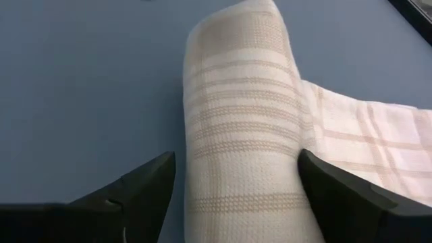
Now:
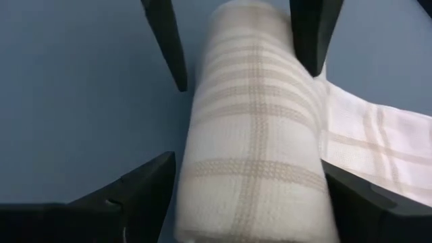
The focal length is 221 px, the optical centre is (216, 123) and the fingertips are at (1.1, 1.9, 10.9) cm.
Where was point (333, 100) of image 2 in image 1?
[325, 101]
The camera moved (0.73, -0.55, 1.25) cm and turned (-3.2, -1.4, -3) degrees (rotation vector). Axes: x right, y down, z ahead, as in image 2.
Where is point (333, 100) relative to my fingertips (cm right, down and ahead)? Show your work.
Same point in image 1: (325, 101)
Lens distortion: small
Corrected for the turn = (325, 101) rotated by (3.2, 1.4, 3) degrees = (334, 94)
Disparity in y = 94 − 100 = -6 px, too small to triangulate
Estimated depth ≈ 17.2 cm
Right of the camera = (x − centre x) × depth / focal length = (333 − 216) × 17.2 / 221 = 9.1 cm
Down from the camera = (y − centre y) × depth / focal length = (100 − 123) × 17.2 / 221 = -1.8 cm
Offset = (right, down, depth) − fingertips = (9.1, -1.8, 17.2) − (1.1, 1.9, 10.9) = (8.0, -3.7, 6.3) cm
Between the fingers? no
